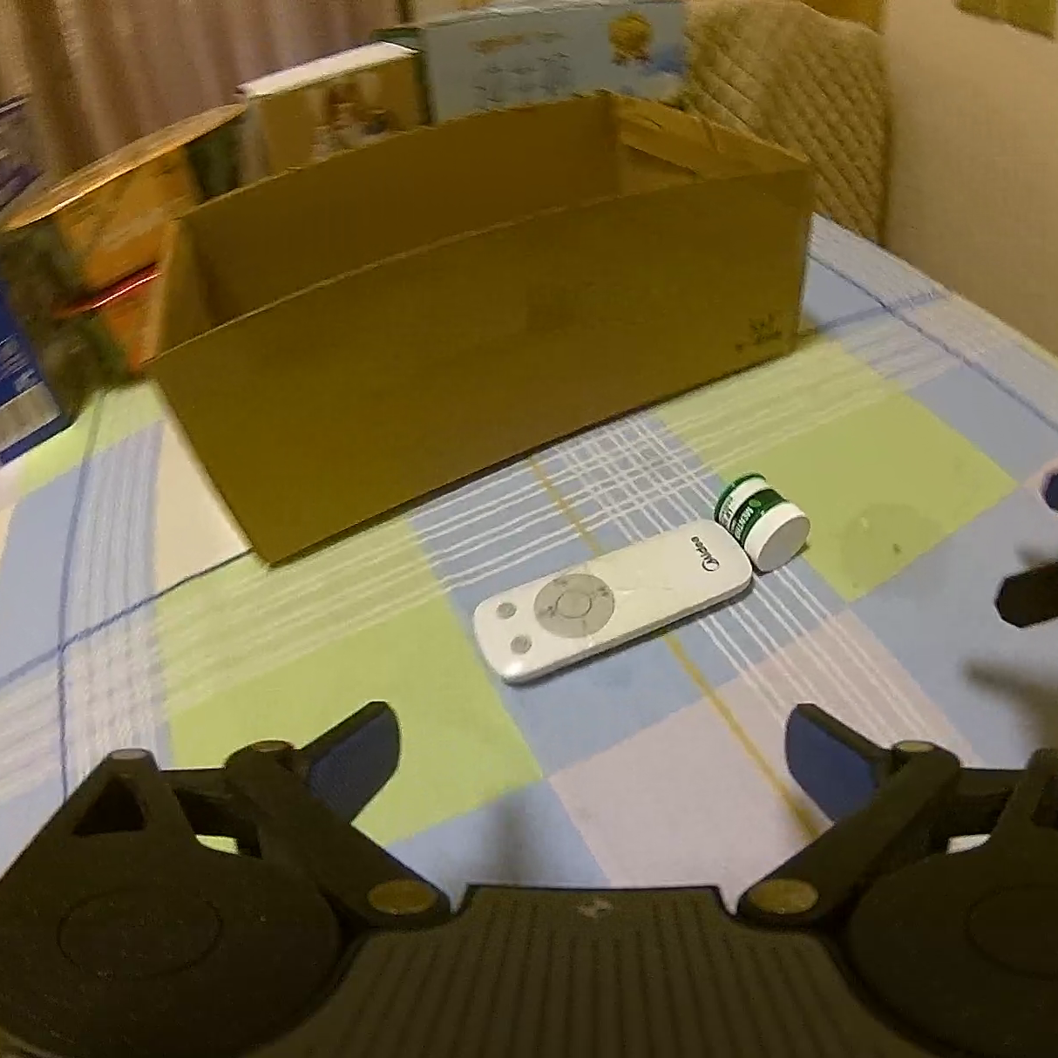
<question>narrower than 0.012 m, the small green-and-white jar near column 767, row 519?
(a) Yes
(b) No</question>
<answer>(b)</answer>
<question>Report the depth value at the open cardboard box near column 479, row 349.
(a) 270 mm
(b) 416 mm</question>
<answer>(a)</answer>
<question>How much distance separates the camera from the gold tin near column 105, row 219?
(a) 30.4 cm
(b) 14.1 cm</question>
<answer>(a)</answer>
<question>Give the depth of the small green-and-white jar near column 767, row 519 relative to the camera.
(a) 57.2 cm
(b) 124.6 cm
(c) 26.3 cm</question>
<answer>(c)</answer>
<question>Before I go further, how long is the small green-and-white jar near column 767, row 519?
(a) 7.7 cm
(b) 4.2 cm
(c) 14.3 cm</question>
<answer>(b)</answer>
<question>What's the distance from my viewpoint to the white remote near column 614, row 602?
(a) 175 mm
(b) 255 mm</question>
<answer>(b)</answer>
